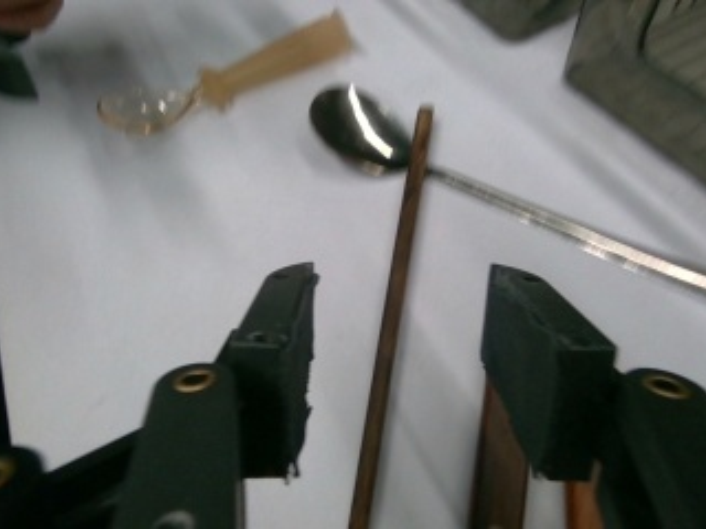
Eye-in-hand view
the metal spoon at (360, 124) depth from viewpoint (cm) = 20.3
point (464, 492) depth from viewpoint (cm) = 13.9
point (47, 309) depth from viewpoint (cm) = 19.4
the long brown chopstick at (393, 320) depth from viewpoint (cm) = 16.7
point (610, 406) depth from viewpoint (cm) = 6.9
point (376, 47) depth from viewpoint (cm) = 25.3
